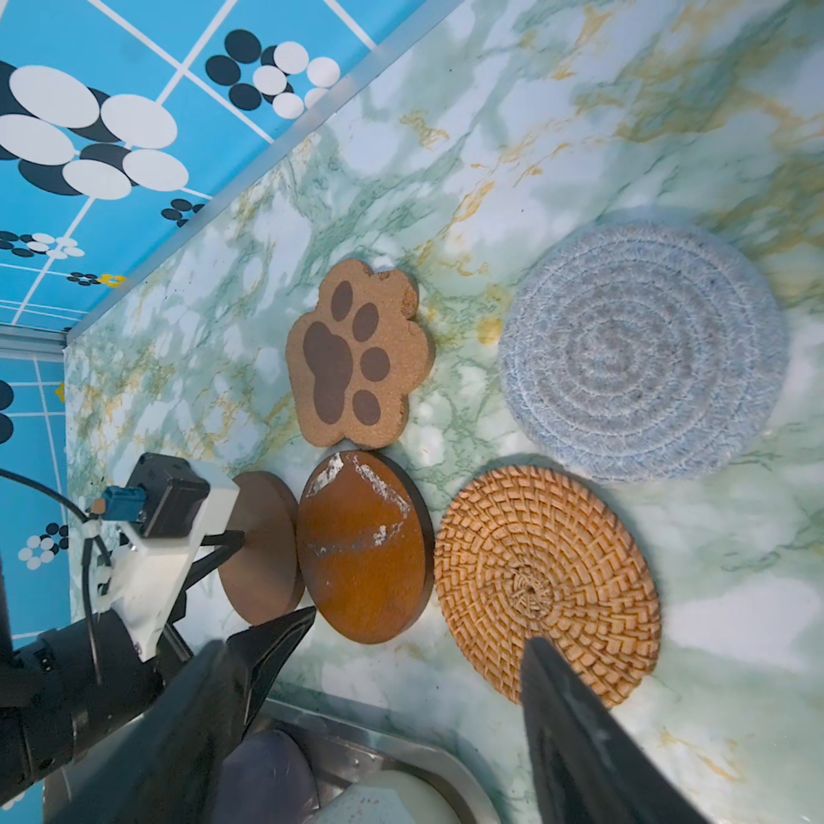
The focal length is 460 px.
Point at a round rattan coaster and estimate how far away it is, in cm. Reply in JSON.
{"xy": [540, 568], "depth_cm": 21.6}
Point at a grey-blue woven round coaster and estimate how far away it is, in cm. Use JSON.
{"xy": [645, 341], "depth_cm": 18.9}
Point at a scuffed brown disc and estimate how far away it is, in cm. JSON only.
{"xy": [366, 527], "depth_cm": 28.0}
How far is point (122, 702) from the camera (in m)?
0.237
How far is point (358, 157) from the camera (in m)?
0.307
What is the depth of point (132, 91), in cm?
34.7
